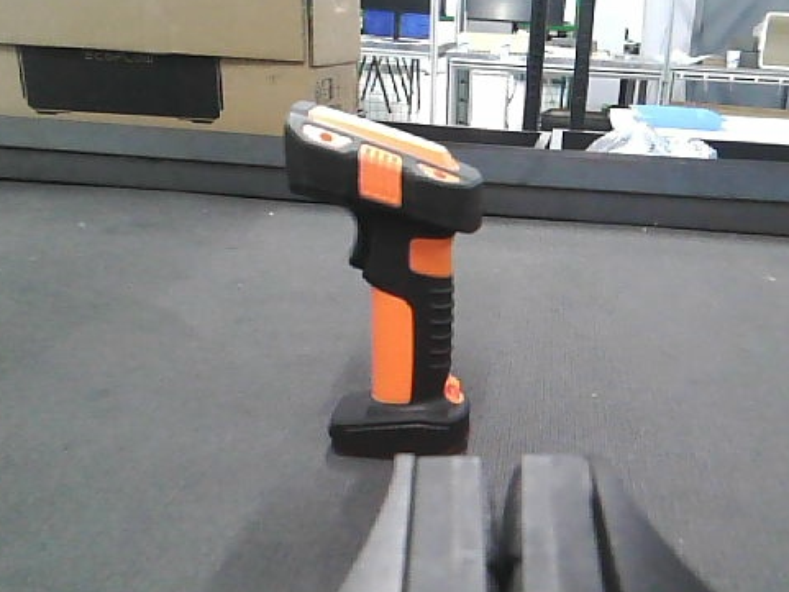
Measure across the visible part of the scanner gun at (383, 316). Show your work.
Physical size: about 17.6 cm
Edge pixels: (383, 125), (383, 453)
Apparent size = 453 - 125 = 328 px
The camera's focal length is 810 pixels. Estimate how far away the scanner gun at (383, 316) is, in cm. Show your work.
Distance from the camera = focal length * physical size / apparent size = 810 * 17.6 / 328 = 43.5 cm
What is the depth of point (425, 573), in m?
0.091
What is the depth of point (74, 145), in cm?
99.0
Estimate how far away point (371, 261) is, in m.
0.411
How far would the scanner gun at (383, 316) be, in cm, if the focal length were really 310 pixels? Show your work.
Distance from the camera = focal length * physical size / apparent size = 310 * 17.6 / 328 = 16.6 cm
